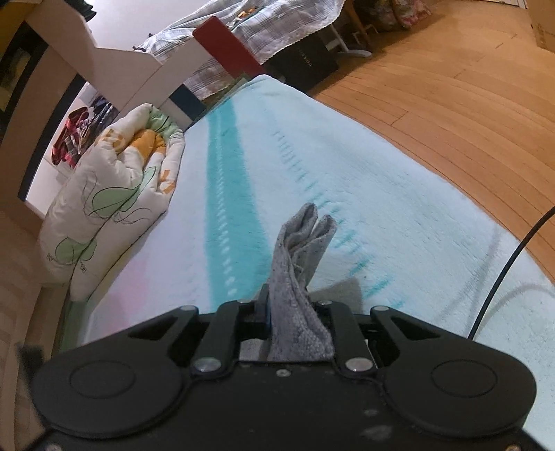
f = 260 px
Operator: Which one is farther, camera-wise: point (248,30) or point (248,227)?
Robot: point (248,30)
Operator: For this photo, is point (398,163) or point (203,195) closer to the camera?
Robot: point (398,163)
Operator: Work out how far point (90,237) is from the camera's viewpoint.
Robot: 20.6 inches
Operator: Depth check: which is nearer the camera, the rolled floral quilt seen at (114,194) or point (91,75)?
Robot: the rolled floral quilt seen at (114,194)
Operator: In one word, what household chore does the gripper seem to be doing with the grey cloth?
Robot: Folding
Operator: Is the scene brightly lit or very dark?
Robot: Brightly lit
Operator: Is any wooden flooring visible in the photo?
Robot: Yes, wooden flooring is visible.
